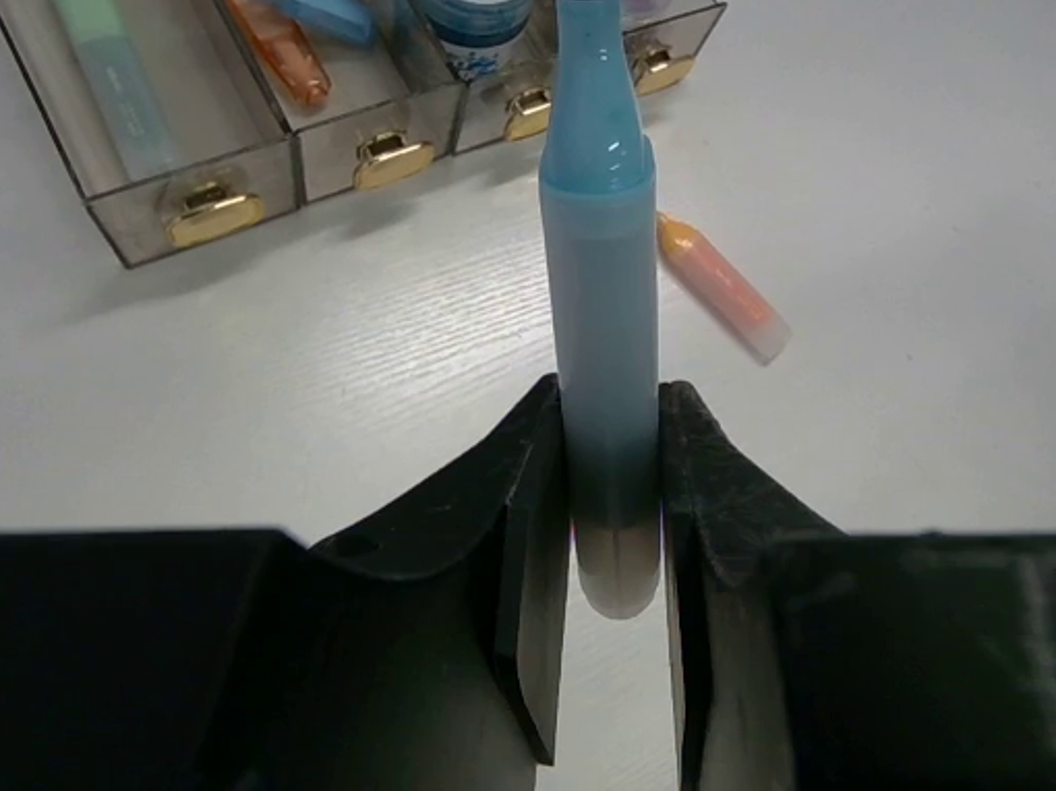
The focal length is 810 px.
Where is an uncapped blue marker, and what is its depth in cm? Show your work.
Position in the image: (599, 274)
Edge pixels: (549, 278), (654, 276)
Span in the image = √((654 - 549)² + (278 - 276)²) = 105 px
True span ≈ 1.3 cm
Depth = focal length × true span / span in the image = 810 × 1.3 / 105 = 10.0 cm
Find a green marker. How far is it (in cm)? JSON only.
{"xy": [104, 34], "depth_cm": 36.6}
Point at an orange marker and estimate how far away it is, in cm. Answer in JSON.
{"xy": [295, 63], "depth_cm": 39.7}
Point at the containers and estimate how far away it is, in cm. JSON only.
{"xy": [191, 201], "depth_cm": 33.0}
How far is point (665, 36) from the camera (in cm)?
42.9
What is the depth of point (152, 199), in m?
0.314
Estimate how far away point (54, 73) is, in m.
0.368
